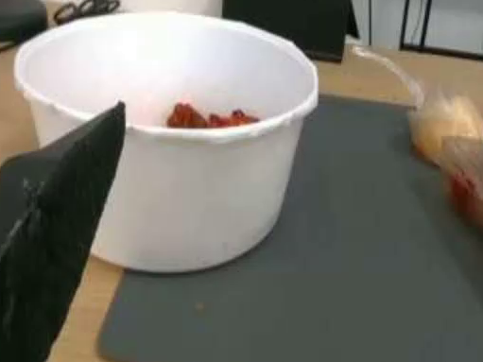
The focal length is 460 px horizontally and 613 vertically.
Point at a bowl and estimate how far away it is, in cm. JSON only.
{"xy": [196, 193], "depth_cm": 29.9}
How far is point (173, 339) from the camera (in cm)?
28.6
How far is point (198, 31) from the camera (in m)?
0.47
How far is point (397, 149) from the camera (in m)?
0.52
